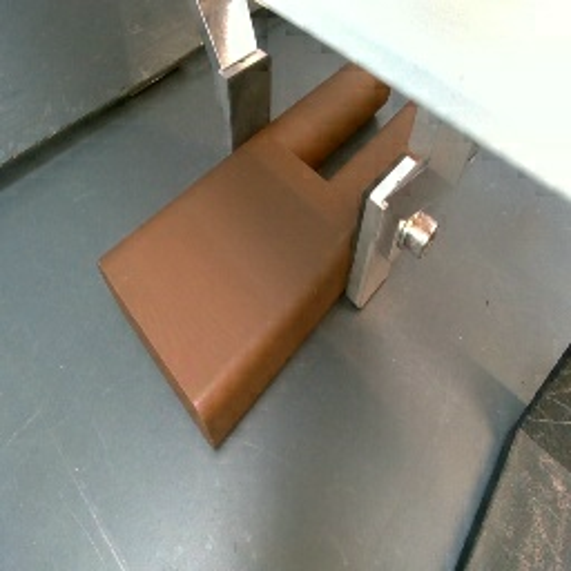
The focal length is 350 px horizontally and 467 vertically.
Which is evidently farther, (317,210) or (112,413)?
(317,210)

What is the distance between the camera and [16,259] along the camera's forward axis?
0.468 ft

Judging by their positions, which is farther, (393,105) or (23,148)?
(393,105)

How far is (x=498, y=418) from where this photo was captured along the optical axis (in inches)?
4.55

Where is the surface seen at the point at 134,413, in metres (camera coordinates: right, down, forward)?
(-0.048, 0.031, 0.115)

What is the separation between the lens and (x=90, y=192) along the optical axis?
0.160 meters

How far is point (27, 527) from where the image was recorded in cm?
10.0

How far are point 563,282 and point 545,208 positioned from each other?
0.033 m

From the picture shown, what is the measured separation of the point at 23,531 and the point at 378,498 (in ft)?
0.339

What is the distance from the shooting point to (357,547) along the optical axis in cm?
9.9

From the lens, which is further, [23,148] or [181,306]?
[23,148]

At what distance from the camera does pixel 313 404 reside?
0.117m

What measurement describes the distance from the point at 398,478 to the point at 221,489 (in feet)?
0.177

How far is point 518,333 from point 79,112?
0.683ft

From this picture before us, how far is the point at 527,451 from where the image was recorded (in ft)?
0.342

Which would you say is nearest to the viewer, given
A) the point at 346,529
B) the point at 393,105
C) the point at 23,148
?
the point at 346,529

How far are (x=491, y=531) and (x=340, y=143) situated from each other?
132 mm

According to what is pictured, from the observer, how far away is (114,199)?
6.25 inches

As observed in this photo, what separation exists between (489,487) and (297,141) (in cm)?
12.6

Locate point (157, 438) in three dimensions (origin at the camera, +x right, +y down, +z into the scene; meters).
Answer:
(-0.039, 0.036, 0.111)

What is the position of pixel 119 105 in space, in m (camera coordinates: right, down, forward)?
(-0.087, -0.075, 0.190)

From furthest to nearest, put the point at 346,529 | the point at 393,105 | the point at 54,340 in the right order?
the point at 393,105
the point at 54,340
the point at 346,529

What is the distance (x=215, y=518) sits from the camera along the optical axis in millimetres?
102
